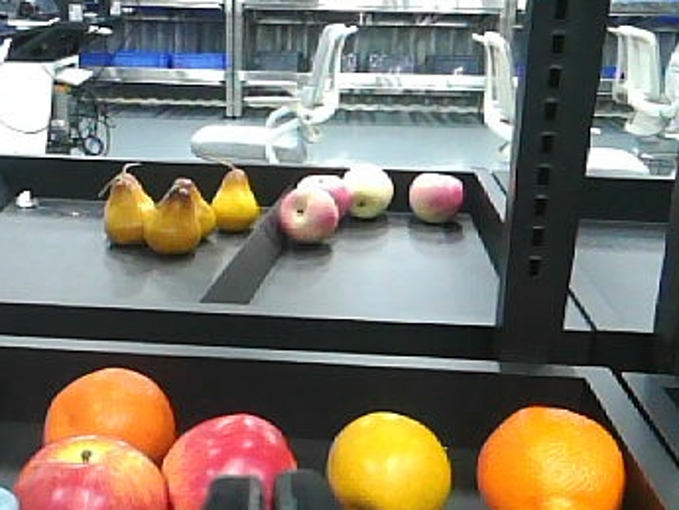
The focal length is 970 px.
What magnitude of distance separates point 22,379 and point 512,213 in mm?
422

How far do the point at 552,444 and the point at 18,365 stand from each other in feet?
1.415

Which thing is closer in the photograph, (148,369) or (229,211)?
(148,369)

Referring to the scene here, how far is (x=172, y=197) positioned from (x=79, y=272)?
16.3 cm

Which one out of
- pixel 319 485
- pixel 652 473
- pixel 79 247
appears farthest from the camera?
pixel 79 247

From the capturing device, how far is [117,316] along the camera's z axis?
2.914 ft

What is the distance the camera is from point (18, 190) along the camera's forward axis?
1.576m

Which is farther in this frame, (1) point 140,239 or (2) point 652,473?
(1) point 140,239

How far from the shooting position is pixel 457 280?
1.244 meters

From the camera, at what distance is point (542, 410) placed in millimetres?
674

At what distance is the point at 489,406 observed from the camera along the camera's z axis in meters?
0.791

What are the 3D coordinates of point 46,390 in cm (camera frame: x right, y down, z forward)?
(-24.5, 11.4, 79.6)

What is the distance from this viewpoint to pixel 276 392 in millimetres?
793

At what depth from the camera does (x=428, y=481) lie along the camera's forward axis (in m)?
0.634

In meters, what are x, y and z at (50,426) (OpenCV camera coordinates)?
(-0.207, 0.122, 0.679)

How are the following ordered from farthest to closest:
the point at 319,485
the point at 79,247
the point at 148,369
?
the point at 79,247 > the point at 148,369 > the point at 319,485

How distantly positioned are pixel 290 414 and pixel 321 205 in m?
0.594

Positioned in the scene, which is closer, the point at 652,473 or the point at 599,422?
the point at 652,473

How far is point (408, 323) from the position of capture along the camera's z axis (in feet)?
2.918

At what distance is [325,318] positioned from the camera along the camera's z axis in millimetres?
891

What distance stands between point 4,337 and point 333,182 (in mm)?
750

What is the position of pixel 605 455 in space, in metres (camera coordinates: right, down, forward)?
(0.171, 0.131, 0.644)

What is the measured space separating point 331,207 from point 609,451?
30.03 inches
